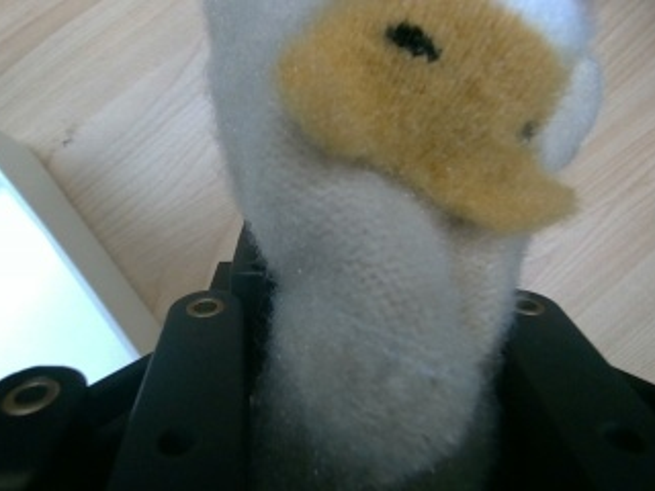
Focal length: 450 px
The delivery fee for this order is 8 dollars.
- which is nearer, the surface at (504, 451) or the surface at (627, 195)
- the surface at (504, 451)
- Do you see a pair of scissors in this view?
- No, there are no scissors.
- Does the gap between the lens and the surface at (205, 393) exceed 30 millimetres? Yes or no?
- yes
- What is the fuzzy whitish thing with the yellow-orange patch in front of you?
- A soft plush toy
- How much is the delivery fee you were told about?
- The delivery fee is 8 dollars.
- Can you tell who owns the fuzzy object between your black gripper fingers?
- No, I can't tell who owns it.
